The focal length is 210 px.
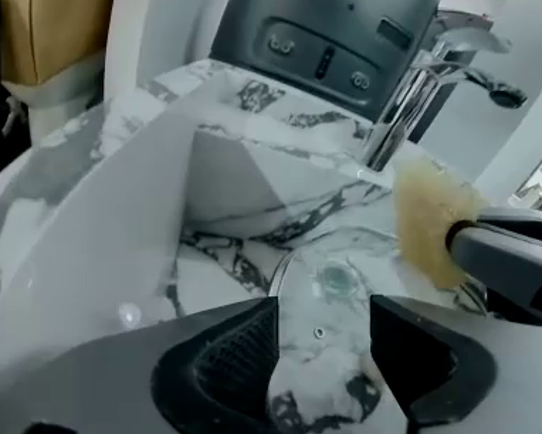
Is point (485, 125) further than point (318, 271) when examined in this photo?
Yes

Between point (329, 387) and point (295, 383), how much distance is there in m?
0.034

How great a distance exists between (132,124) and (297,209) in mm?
188

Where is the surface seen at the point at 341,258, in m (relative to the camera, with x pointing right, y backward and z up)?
(0.102, -0.303, -0.064)

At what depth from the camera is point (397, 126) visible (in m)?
0.197

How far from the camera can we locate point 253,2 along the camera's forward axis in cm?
37.6

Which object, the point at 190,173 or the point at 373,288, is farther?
the point at 373,288

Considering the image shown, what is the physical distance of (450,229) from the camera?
3.90 inches

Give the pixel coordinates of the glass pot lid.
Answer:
(336, 278)

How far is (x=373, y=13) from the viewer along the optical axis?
0.354 meters

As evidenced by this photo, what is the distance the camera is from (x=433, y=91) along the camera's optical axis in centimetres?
16.0

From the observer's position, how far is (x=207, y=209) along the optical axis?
0.803 feet

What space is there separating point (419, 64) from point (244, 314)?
0.842ft

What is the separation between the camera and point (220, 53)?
1.562 ft

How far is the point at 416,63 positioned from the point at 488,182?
1.347 feet

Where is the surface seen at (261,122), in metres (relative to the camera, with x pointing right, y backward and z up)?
(-0.013, -0.231, 0.106)

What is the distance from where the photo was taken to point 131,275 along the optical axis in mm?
114
